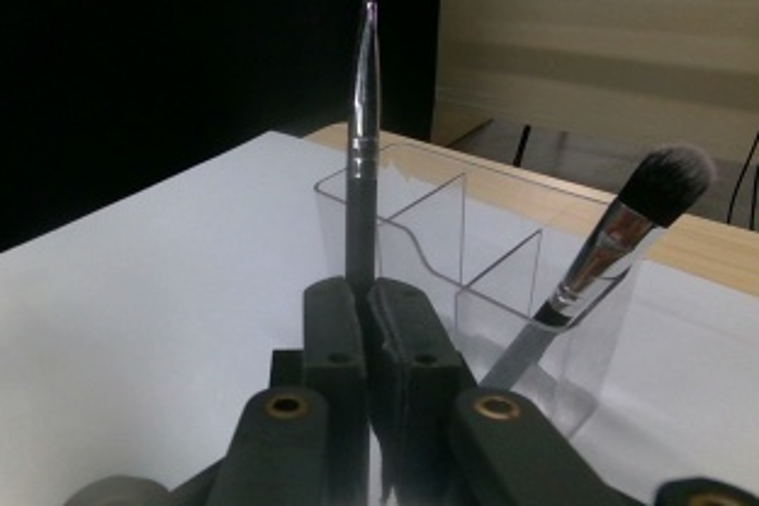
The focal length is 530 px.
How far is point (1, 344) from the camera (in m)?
0.348
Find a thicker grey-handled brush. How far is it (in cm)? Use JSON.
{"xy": [672, 176], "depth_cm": 16.4}
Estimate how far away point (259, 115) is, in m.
0.983
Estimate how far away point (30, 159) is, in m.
0.735
